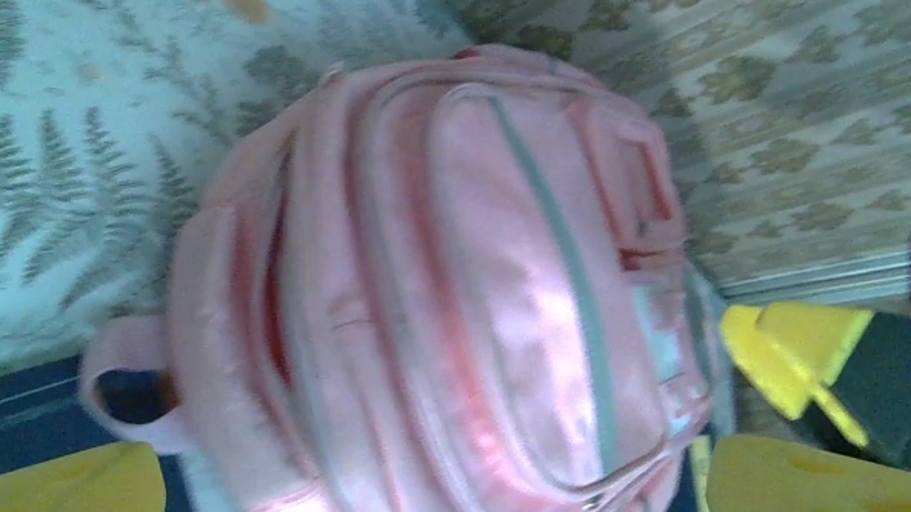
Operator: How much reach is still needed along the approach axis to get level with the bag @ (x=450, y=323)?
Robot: around 17.1 centimeters
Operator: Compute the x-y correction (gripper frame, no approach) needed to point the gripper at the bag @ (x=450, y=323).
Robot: right: 1.0 centimeters, down: 8.5 centimeters
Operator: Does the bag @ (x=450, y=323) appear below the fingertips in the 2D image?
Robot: no
